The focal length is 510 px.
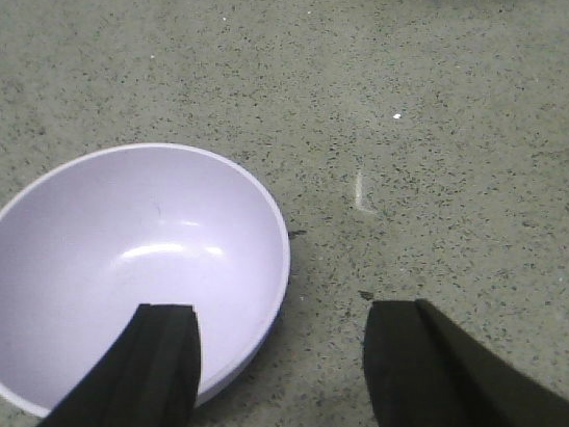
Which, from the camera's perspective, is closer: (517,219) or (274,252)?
(274,252)

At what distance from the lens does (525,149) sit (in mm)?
343

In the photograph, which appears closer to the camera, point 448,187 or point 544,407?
point 544,407

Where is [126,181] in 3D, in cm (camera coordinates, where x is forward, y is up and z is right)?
(26.5, 1.7, -8.1)

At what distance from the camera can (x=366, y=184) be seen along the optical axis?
324mm

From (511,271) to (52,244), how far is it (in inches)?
9.41

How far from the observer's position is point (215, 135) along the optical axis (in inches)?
13.80

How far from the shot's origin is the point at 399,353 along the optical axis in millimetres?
94

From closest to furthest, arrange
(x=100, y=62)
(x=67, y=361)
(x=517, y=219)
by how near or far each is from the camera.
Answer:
(x=67, y=361), (x=517, y=219), (x=100, y=62)

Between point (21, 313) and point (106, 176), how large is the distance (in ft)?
0.25

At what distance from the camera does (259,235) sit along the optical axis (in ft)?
0.81

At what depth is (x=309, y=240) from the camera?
29.7 cm

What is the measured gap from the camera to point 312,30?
429 mm

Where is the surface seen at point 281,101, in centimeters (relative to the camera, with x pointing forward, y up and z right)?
(37.4, 8.2, -0.2)

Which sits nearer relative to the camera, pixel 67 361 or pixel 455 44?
pixel 67 361

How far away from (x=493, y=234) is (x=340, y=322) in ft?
0.35

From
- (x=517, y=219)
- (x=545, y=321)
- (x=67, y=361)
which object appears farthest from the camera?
(x=517, y=219)

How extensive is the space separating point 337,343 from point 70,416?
19.3 cm

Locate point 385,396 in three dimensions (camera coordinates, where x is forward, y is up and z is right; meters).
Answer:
(0.093, -0.033, 0.018)

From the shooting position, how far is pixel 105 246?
0.27 meters

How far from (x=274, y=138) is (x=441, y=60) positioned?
0.16 meters

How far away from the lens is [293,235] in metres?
0.30

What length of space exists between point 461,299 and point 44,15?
40.7 centimetres
